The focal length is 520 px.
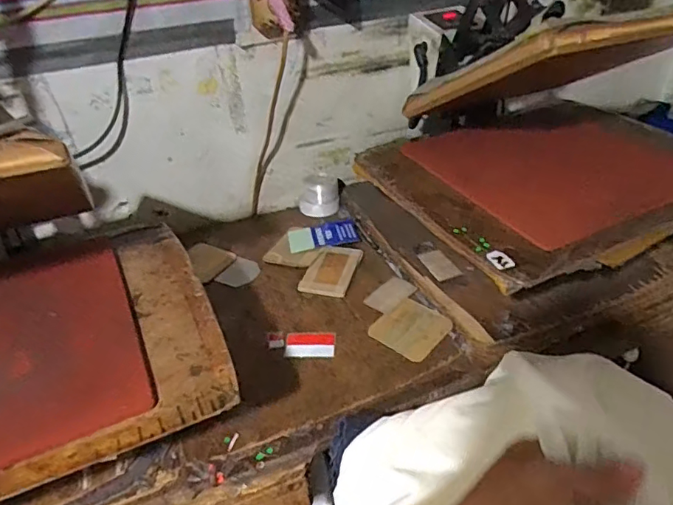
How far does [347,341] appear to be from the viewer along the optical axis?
86.7 cm

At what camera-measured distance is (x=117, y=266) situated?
781mm

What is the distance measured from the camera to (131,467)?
0.71 m

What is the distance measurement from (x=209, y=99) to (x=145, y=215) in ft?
0.96

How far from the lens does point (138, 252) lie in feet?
2.65

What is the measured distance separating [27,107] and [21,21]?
148 mm

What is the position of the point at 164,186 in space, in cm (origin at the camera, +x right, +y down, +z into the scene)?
(-36.8, -14.1, 110.1)

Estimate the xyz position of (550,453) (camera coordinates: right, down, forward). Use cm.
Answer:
(13.1, 12.3, 31.5)

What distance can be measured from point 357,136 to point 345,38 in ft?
0.74

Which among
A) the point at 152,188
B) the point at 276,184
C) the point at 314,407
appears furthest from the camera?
the point at 276,184

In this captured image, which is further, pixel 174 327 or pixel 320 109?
pixel 320 109

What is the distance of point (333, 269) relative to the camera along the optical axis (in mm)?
1021

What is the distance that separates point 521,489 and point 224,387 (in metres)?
0.39

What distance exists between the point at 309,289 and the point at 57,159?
1.802 feet

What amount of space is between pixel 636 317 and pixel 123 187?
1.02m

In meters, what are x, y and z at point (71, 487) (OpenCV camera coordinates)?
(-0.351, 0.312, 0.683)

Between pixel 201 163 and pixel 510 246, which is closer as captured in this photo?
pixel 510 246

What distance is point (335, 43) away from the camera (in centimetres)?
109.6

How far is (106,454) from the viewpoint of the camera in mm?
537

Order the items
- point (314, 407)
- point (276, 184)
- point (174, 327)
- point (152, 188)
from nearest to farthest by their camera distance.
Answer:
point (174, 327) → point (314, 407) → point (152, 188) → point (276, 184)

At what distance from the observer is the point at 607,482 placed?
0.971 ft

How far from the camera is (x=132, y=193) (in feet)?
3.54

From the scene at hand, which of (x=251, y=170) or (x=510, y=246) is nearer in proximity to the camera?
(x=510, y=246)
